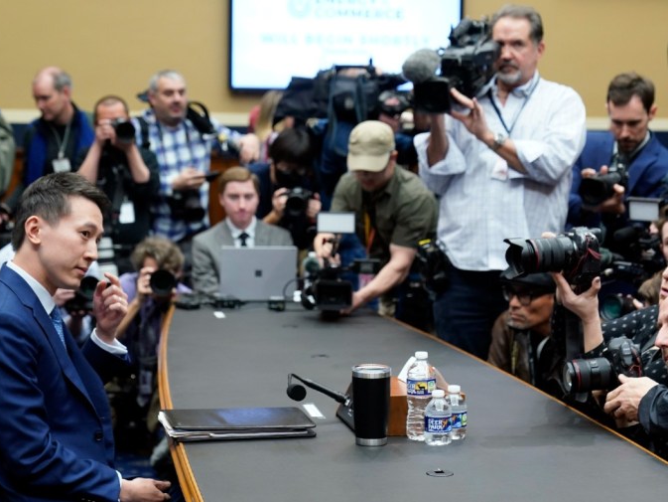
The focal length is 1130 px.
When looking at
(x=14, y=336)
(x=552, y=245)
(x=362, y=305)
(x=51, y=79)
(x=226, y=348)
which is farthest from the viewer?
(x=51, y=79)

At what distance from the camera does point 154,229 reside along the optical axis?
5.35 m

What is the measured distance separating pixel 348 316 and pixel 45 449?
2.19 m

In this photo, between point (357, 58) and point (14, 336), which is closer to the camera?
point (14, 336)

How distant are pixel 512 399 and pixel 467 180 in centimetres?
124

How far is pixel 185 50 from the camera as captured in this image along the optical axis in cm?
774

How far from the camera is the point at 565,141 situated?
369cm

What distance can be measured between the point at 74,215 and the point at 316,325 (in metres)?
1.73

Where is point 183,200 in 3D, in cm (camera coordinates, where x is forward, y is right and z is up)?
(527, -70, 23)

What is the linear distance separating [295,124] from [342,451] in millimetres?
3574

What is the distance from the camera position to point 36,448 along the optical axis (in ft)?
6.89

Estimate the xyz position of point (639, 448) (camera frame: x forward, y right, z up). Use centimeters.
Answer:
(229, 62, -40)

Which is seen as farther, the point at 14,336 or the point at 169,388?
the point at 169,388

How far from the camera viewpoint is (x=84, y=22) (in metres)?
7.63

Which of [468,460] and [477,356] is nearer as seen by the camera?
[468,460]

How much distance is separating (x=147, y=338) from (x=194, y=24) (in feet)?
12.1

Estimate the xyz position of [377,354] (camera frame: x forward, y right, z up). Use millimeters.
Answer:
(3332, 128, -303)

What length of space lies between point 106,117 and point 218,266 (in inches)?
41.9

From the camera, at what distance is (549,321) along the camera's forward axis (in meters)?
3.89

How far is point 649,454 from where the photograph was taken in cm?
224

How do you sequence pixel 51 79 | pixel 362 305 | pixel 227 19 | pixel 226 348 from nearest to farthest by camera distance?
pixel 226 348
pixel 362 305
pixel 51 79
pixel 227 19

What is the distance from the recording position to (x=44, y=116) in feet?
18.6

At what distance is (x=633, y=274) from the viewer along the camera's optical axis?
12.2ft
